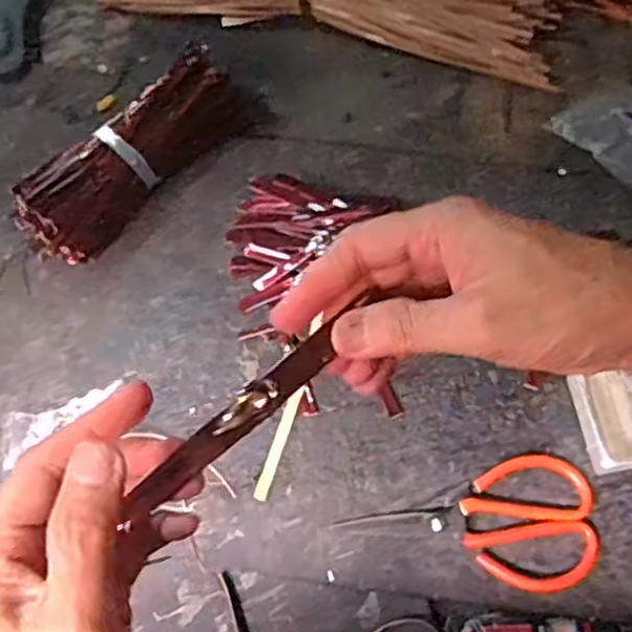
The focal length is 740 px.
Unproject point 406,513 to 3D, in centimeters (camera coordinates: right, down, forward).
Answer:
(8.1, 17.7, 63.7)

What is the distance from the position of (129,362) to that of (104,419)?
44.4cm

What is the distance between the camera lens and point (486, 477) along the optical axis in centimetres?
63.7

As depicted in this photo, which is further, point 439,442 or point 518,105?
point 518,105

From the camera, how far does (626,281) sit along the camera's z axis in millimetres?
272

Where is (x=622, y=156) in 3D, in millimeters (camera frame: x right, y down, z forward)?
(306, -154, 743)

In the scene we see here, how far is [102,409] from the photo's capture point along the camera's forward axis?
0.960 feet

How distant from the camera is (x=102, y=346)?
29.01 inches

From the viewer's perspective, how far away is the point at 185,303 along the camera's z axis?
2.428ft

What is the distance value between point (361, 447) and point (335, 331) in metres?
0.375

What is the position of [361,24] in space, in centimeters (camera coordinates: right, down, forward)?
(5.4, -31.9, 86.7)

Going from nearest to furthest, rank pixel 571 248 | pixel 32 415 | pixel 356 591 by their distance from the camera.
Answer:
pixel 571 248, pixel 356 591, pixel 32 415

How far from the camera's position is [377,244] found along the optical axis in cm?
30.9

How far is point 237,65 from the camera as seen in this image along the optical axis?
2.913ft

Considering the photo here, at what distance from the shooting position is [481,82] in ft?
2.685

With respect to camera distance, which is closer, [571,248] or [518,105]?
[571,248]

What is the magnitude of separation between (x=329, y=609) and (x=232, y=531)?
0.359 feet

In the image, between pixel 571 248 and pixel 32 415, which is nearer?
pixel 571 248

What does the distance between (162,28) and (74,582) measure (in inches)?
32.22

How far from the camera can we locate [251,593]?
0.635m

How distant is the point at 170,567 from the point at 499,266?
48.9 cm

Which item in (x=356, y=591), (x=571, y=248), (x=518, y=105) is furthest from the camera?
(x=518, y=105)

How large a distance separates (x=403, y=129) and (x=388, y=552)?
0.462 m
